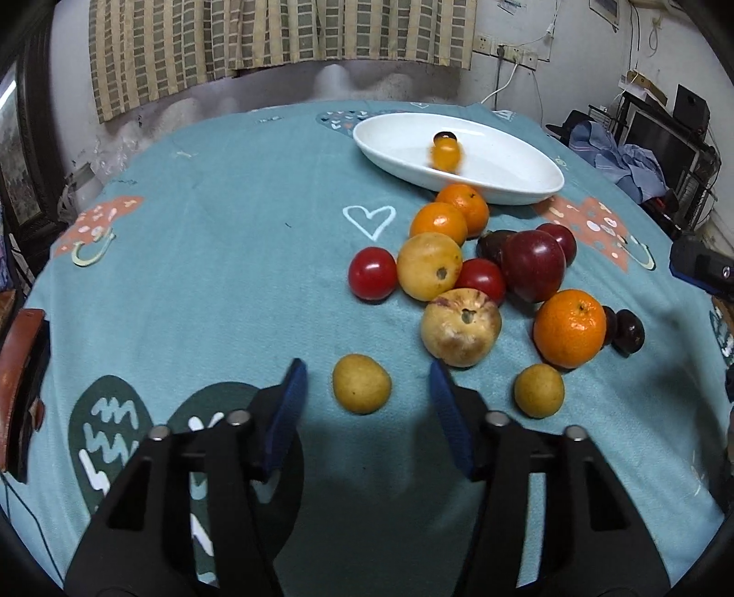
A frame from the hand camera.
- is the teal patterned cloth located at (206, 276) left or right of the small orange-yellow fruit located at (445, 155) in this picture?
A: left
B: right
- A
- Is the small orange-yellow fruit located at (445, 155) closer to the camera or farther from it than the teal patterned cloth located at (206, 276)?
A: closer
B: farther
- B
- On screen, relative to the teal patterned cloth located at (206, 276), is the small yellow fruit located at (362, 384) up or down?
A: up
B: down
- B
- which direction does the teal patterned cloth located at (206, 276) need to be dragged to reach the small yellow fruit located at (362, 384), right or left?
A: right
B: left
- A
